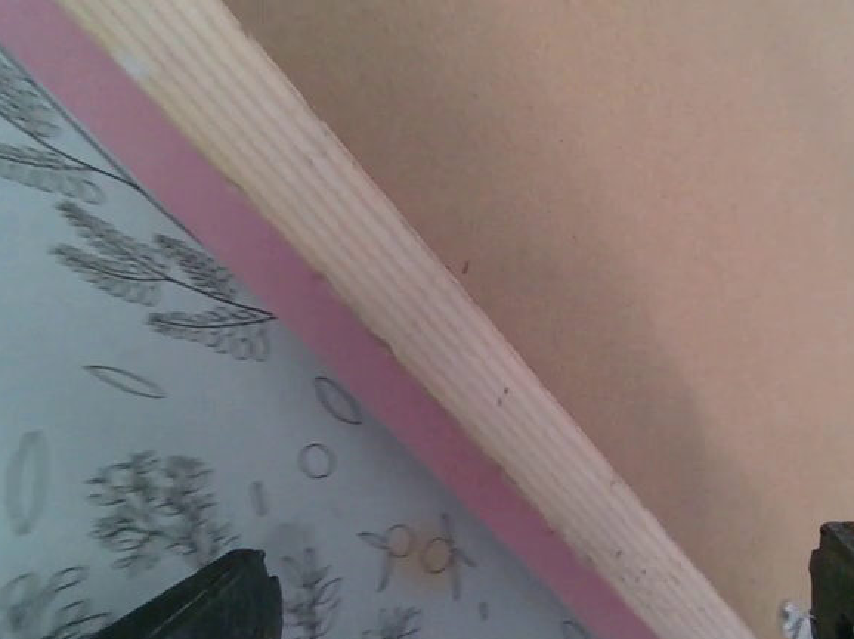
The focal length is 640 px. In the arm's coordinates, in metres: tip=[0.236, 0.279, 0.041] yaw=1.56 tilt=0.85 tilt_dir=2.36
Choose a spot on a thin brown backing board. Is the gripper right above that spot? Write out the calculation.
Thin brown backing board: pixel (698, 177)
Where the gripper would land: (410, 554)
Error right in the picture ≈ 0.082 m
Error up in the picture ≈ 0.093 m
Picture right, in the arm's axes = (cos(yaw), sin(yaw)) = (cos(1.56), sin(1.56)) = (0.011, 1.000)
Picture up, in the arm's axes = (-sin(yaw), cos(yaw)) = (-1.000, 0.011)
Move = error right · picture right + error up · picture up = 0.082 · (0.011, 1.000) + 0.093 · (-1.000, 0.011) = (-0.092, 0.083) m
Target = tip + move = (0.236, 0.279) + (-0.092, 0.083) = (0.144, 0.362) m
Distance to move = √((-0.092)² + 0.083²) = 0.124 m
Lined up (within 0.02 m)? 0.124 ≥ 0.02, so no
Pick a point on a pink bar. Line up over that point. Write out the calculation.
Pink bar: pixel (40, 36)
Where the gripper would land: (410, 554)
Error right in the picture ≈ -0.064 m
Error up in the picture ≈ 0.081 m
Picture right, in the arm's axes = (cos(yaw), sin(yaw)) = (cos(1.56), sin(1.56)) = (0.011, 1.000)
Picture up, in the arm's axes = (-sin(yaw), cos(yaw)) = (-1.000, 0.011)
Move = error right · picture right + error up · picture up = -0.064 · (0.011, 1.000) + 0.081 · (-1.000, 0.011) = (-0.082, -0.063) m
Target = tip + move = (0.236, 0.279) + (-0.082, -0.063) = (0.154, 0.216) m
Distance to move = √((-0.082)² + (-0.063)²) = 0.103 m
Lined up before moving (within 0.02 m)? 0.103 ≥ 0.02, so no
